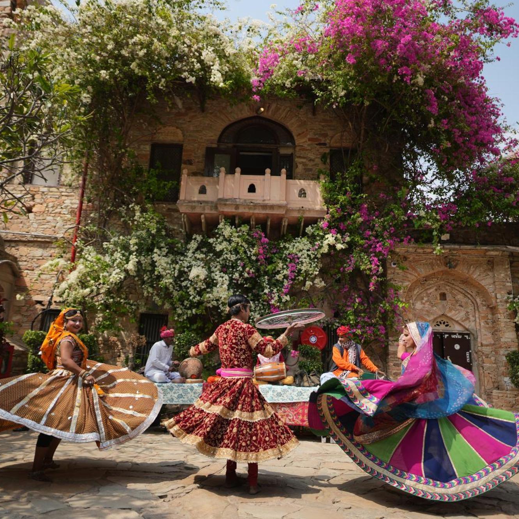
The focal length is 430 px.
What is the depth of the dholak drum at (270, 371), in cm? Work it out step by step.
Opposite edges: (254, 375), (286, 371)
True size: about 30.4 cm
Apparent size = sqrt((286 - 254)^2 + (375 - 371)^2) = 32 px
Depth = focal length * true size / apparent size = 430 * 30.4 / 32 = 408.5 cm
